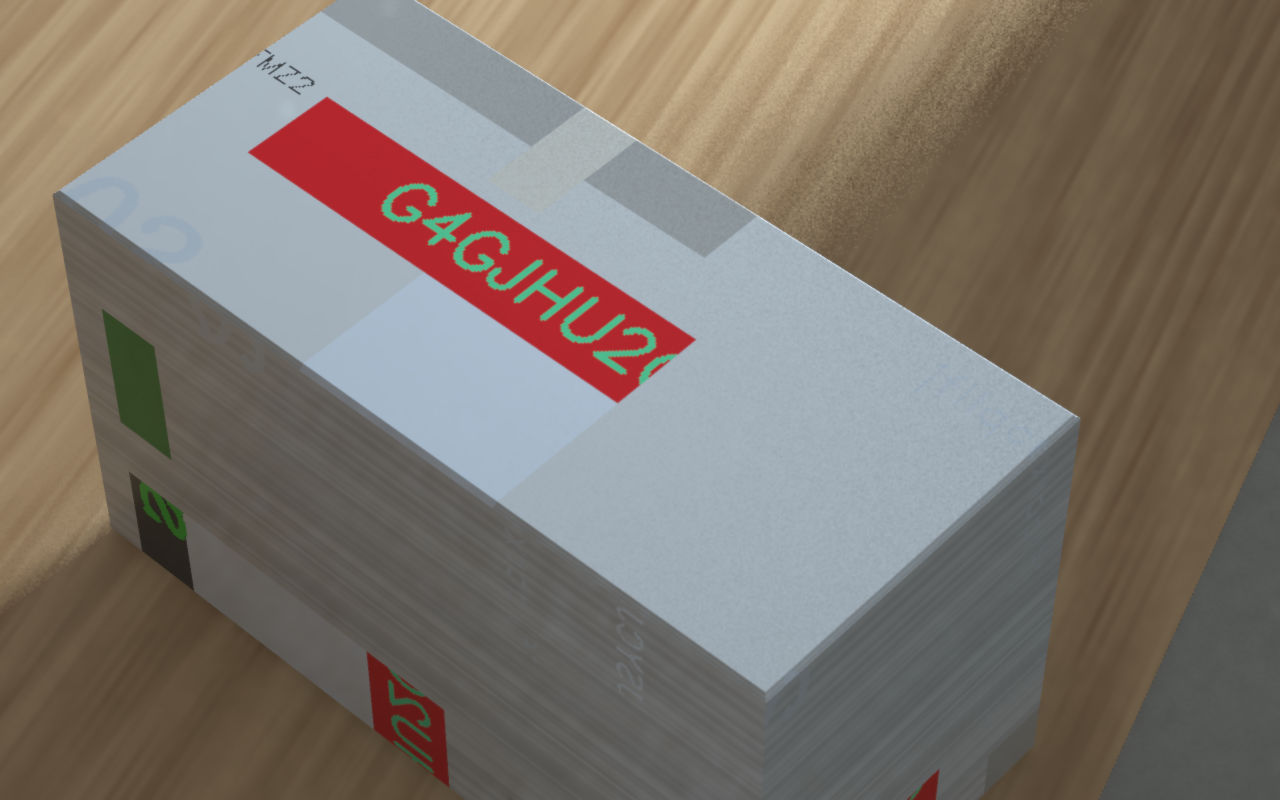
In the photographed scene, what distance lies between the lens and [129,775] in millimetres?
503

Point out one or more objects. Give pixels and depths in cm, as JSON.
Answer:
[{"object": "box", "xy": [556, 440], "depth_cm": 44.8}]

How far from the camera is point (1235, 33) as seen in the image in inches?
24.09

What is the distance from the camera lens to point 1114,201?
0.583 m

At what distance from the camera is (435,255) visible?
0.471m

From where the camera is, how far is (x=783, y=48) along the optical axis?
60.9 centimetres

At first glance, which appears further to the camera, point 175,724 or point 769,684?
point 175,724

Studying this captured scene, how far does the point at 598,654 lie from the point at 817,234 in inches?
5.96

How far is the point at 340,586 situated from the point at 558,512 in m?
0.058

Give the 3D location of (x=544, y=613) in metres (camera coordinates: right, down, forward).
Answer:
(-0.012, 0.028, 0.448)

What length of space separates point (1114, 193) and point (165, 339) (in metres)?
0.182

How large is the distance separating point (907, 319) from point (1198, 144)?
5.79 inches

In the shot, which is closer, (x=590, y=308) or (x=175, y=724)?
(x=590, y=308)

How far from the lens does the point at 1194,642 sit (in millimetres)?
520

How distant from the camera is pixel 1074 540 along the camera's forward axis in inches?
20.98

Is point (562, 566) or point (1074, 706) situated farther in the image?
point (1074, 706)

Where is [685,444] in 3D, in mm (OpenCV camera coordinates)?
(6, 6, 448)

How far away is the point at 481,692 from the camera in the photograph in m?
0.475
